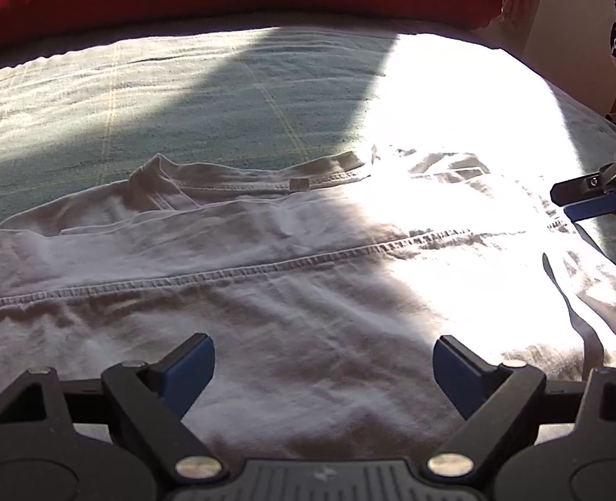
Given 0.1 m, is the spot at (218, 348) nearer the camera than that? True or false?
False

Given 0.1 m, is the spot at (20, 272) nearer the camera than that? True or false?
False

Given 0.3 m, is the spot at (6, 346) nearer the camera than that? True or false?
True

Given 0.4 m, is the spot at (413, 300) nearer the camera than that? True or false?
True

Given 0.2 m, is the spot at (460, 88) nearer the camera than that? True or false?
False

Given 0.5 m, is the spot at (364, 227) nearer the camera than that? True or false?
True

